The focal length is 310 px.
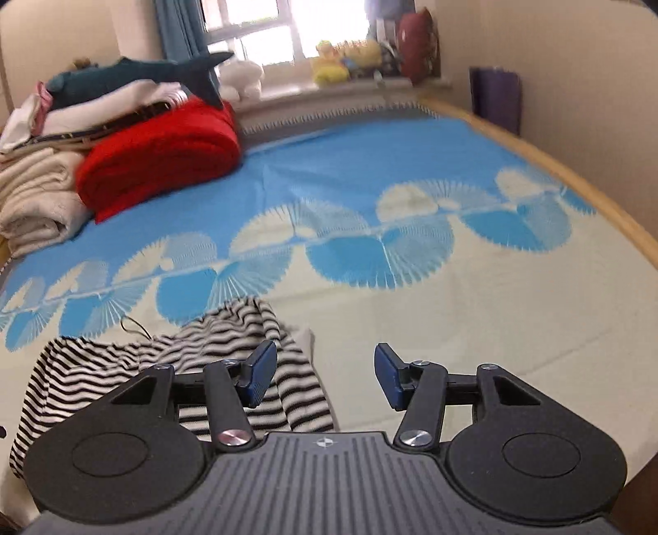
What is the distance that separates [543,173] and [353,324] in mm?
658

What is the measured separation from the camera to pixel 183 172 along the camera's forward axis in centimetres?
84.7

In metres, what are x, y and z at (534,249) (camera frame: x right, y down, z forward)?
(0.357, -0.048, 0.444)

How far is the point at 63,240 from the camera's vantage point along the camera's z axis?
80.2 cm

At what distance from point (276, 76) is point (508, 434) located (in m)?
1.837

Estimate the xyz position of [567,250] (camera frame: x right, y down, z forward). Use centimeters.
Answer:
(42.9, -4.8, 42.6)

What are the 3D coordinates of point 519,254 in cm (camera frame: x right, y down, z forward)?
(32.2, -3.9, 44.4)

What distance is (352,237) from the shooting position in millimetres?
545

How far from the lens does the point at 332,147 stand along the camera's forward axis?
913 mm

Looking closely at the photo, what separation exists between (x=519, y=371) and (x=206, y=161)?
3.035ft

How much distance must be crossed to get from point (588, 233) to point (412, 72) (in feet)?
3.713

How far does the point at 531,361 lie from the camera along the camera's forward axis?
11.96 inches

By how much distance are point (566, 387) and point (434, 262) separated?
27.4 cm

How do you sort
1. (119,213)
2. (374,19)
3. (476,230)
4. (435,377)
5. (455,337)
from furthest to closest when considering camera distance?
(374,19) > (119,213) > (476,230) > (455,337) > (435,377)

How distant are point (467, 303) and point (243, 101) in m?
1.289

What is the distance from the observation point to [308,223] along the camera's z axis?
605mm

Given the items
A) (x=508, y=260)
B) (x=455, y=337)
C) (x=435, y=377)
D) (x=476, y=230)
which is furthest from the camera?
(x=476, y=230)

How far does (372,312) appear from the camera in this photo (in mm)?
410

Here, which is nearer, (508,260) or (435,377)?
(435,377)

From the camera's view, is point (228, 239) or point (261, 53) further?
point (261, 53)

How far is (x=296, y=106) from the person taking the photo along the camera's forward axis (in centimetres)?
120.8

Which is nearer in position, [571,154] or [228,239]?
[228,239]

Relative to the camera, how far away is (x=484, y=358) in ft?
1.065
